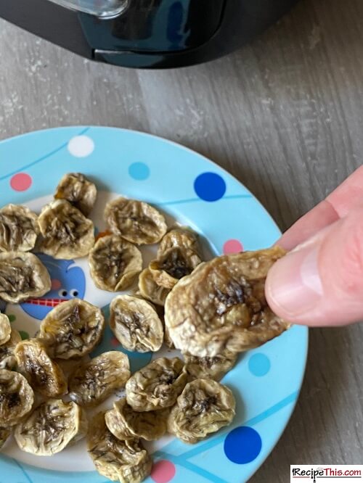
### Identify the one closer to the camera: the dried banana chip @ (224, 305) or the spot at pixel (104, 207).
dried banana chip @ (224, 305)

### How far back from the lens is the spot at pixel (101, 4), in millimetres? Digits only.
281

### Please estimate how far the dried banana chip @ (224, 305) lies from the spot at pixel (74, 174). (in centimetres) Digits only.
11.4

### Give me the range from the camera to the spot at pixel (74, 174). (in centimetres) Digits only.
31.1

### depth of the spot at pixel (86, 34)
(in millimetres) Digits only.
293

